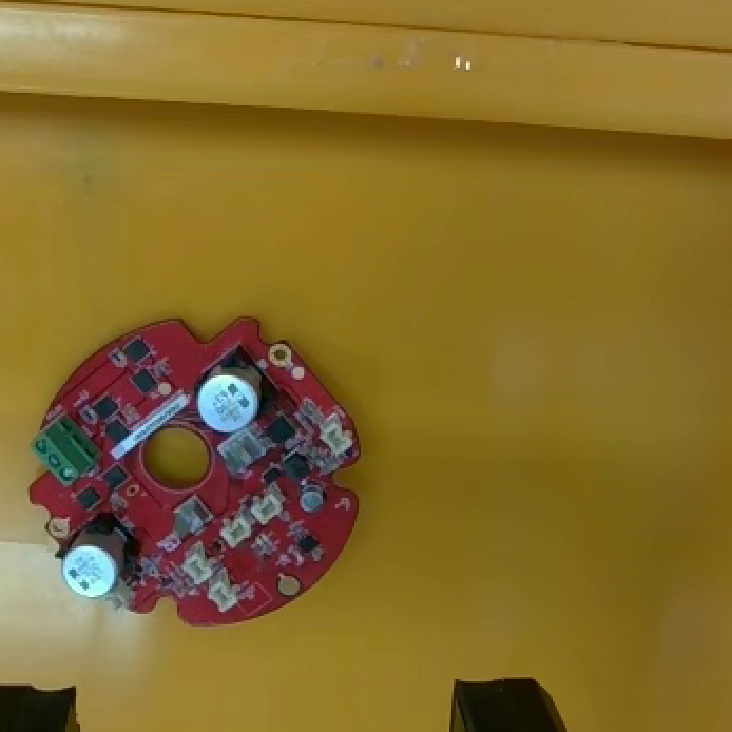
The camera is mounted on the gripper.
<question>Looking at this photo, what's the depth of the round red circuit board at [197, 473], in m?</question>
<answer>The range from the camera to the round red circuit board at [197, 473] is 0.241 meters.</answer>
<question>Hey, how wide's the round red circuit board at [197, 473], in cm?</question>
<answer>The width across the round red circuit board at [197, 473] works out to 8.2 centimeters.</answer>
